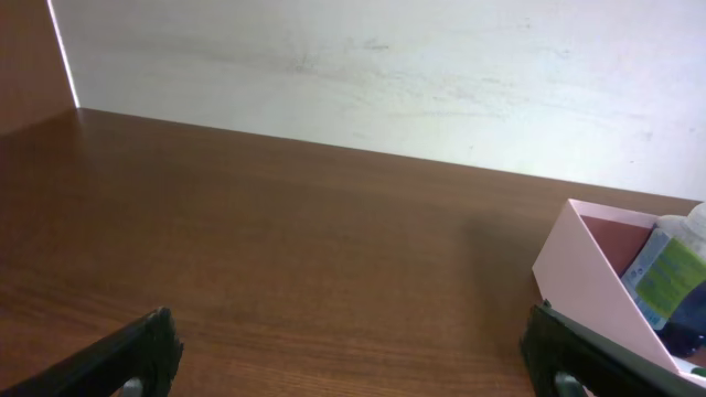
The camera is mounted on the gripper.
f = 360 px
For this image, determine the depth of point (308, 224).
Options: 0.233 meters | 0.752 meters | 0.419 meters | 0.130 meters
0.419 meters

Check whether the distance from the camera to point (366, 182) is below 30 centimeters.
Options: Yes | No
No

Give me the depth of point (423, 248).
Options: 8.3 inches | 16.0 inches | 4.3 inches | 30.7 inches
16.0 inches

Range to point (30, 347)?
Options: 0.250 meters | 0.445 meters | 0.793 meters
0.250 meters

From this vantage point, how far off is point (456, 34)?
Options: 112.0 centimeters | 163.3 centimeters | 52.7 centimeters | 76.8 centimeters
52.7 centimeters

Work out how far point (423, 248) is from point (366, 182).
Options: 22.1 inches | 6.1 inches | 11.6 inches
6.1 inches

